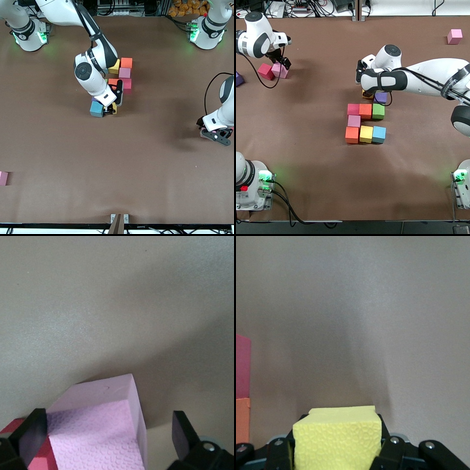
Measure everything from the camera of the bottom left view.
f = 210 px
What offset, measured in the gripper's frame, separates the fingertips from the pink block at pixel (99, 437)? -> Left 0.2 inches, down 0.0 inches, back 0.8 inches
